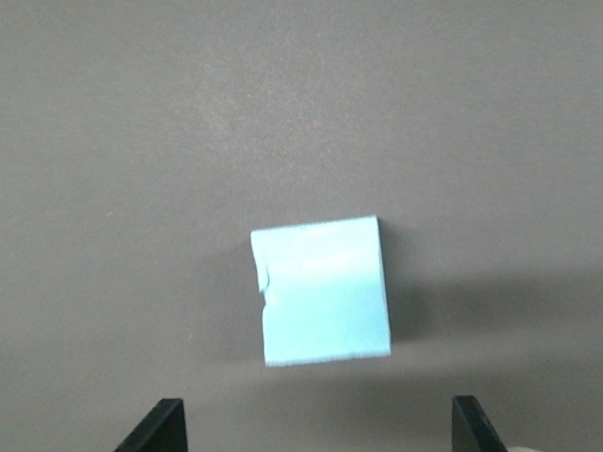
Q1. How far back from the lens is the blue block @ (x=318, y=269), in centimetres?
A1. Roughly 21.0 cm.

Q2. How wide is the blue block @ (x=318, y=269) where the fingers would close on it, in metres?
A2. My estimate is 0.056 m.

